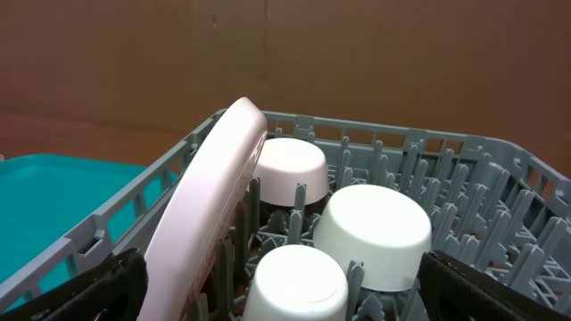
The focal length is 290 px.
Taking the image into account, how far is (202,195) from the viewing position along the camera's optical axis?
138mm

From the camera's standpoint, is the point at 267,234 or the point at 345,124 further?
the point at 345,124

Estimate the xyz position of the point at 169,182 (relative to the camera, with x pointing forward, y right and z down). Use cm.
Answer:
(34.2, -13.5, 2.7)

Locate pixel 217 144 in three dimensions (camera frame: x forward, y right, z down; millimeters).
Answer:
(150, -34, -8)

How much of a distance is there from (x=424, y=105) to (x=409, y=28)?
14.3 cm

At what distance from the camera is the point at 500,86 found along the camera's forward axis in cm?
51.2

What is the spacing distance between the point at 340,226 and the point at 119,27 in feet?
1.99

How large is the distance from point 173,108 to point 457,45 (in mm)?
570

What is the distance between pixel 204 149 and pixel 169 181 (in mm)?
220

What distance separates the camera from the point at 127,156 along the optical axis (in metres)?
0.55

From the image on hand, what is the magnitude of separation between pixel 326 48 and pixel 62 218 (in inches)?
19.22

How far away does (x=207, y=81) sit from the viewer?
601 mm

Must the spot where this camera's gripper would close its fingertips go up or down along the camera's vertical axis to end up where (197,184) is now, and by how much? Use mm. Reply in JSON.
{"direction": "up", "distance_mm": 23}

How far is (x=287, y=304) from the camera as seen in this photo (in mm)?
153

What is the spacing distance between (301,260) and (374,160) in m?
0.36

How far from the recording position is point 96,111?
0.69 m

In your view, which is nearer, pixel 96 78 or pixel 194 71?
pixel 194 71

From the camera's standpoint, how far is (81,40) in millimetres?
616

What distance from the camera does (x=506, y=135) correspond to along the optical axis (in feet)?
1.78

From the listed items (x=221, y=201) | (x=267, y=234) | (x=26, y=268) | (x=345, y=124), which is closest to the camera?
(x=221, y=201)

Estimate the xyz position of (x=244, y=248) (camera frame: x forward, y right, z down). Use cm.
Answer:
(31.5, -4.2, 9.7)

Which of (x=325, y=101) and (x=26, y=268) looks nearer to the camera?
(x=26, y=268)

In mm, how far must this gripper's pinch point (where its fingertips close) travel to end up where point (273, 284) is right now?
78

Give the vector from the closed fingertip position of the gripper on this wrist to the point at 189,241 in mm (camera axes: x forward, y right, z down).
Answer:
(36, -42, 2)

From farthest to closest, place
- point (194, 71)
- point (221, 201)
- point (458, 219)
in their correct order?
1. point (194, 71)
2. point (458, 219)
3. point (221, 201)

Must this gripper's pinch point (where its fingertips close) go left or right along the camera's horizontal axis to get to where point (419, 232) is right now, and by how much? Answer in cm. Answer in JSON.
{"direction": "right", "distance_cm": 12.0}

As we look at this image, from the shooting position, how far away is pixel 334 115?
584 mm
